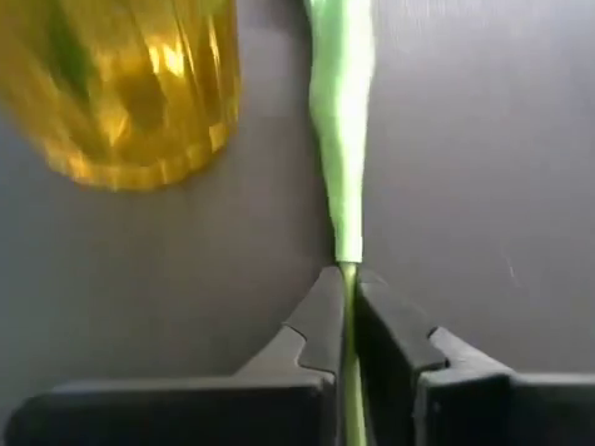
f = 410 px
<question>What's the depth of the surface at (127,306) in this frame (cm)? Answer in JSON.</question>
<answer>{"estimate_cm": 9.8}</answer>
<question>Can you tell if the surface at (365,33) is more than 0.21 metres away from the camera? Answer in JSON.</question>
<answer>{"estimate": false}</answer>
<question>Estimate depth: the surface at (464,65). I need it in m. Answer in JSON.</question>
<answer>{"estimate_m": 0.125}</answer>
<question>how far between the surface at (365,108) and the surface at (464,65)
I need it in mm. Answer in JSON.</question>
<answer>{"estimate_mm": 38}</answer>
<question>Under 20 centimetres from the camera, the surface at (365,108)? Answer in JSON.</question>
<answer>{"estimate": true}</answer>
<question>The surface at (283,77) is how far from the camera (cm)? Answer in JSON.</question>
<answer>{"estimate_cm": 11.8}</answer>
